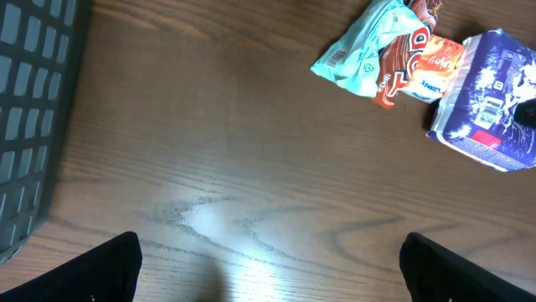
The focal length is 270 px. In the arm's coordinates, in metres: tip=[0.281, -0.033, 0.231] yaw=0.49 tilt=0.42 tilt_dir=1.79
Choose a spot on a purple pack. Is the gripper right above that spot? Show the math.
Purple pack: at (475, 127)
Spot straight below the gripper: (245, 167)
Error right in the image ~ 0.256 m
Error up in the image ~ 0.053 m
Image right, in the arm's axes = (cos(yaw), sin(yaw)) = (cos(0.49), sin(0.49)) = (0.882, 0.471)
Image up, in the arm's axes = (-sin(yaw), cos(yaw)) = (-0.471, 0.882)
Move = error right * image right + error up * image up = 0.256 * (0.882, 0.471) + 0.053 * (-0.471, 0.882) = (0.201, 0.167) m
Goal = tip + move = (0.281, -0.033) + (0.201, 0.167) = (0.482, 0.134) m
Distance to move = sqrt(0.201**2 + 0.167**2) = 0.261 m
Lined up (within 0.02 m)? 0.261 >= 0.02, so no
